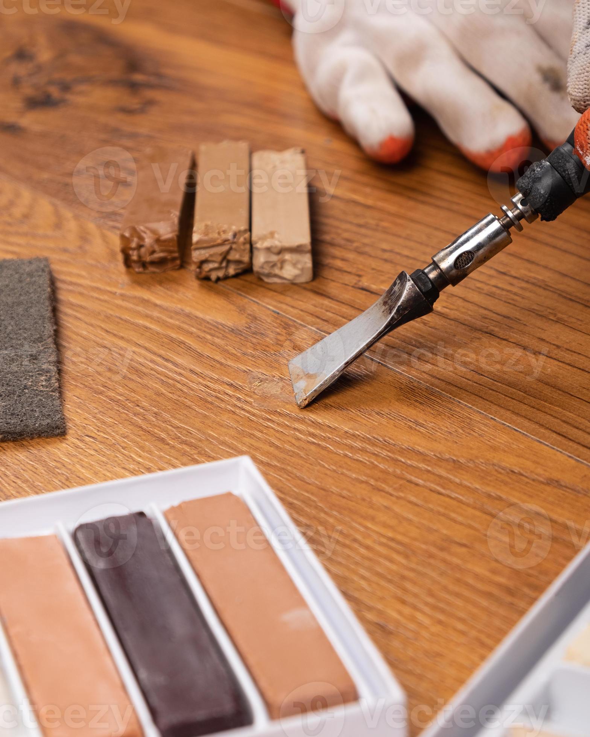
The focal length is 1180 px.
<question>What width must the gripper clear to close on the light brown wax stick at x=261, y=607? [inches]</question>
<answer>0.5 inches</answer>
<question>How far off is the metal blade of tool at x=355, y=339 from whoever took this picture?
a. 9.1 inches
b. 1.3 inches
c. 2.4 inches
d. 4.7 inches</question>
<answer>a.</answer>
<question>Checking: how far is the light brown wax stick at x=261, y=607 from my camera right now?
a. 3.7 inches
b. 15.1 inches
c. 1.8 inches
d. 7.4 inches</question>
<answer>d.</answer>
